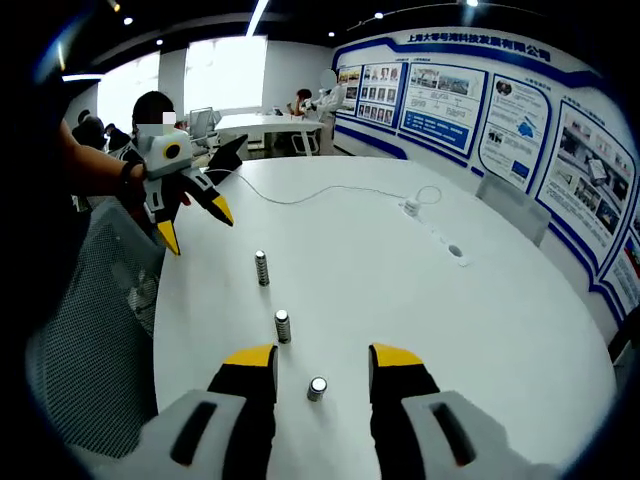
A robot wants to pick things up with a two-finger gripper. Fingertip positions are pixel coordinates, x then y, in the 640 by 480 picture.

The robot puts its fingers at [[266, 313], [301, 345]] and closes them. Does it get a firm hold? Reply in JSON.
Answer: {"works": true}

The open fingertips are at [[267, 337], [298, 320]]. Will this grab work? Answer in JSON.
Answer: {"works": true}

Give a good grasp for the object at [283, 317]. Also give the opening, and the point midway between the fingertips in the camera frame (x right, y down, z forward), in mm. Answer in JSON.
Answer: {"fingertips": [[266, 330], [299, 327]], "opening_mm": 37, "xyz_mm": [-46, 94, 221]}

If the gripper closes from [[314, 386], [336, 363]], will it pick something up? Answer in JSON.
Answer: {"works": false, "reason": "finger_hits_object"}

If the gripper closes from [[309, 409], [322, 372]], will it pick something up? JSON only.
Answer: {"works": true}

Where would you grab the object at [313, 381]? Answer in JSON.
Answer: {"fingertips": [[298, 384], [334, 396]]}

